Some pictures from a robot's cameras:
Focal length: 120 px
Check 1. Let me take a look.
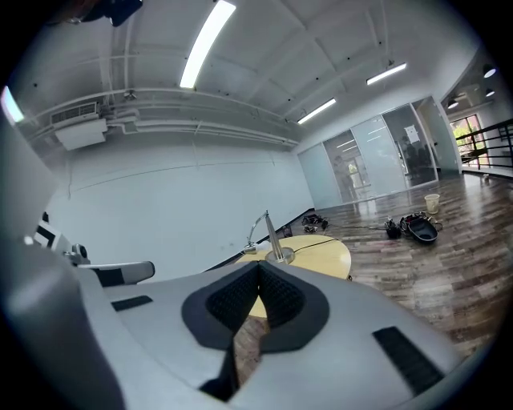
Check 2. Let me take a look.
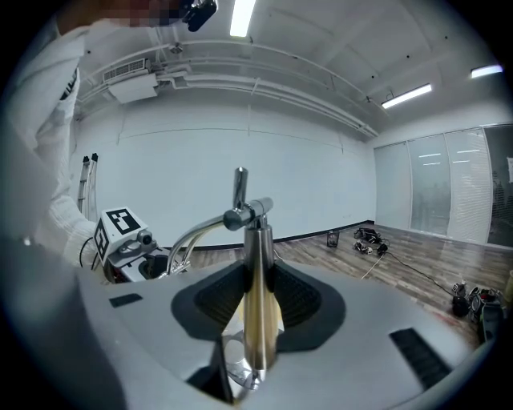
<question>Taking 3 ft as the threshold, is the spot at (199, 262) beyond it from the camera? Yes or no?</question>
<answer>Yes</answer>
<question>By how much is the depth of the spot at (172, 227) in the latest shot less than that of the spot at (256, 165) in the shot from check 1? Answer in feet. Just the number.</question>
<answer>5.3</answer>
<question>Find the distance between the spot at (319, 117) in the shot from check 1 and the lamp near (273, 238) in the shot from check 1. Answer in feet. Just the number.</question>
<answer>16.1</answer>
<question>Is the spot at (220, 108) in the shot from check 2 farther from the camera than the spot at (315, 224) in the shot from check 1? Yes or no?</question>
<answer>No</answer>
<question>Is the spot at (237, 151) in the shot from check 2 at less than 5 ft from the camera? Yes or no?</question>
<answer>No</answer>
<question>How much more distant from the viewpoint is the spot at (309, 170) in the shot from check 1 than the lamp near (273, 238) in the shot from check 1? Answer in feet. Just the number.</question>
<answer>12.7</answer>
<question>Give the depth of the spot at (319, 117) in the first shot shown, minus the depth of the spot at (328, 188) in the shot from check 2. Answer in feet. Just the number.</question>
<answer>3.2</answer>
